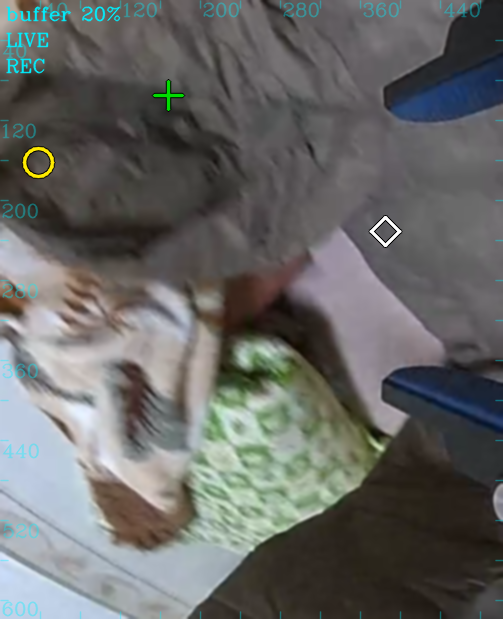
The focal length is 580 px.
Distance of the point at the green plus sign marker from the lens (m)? 0.451
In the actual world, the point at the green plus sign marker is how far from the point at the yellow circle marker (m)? 0.122
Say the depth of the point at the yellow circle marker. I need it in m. 0.415
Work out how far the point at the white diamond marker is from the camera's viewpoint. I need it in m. 0.456
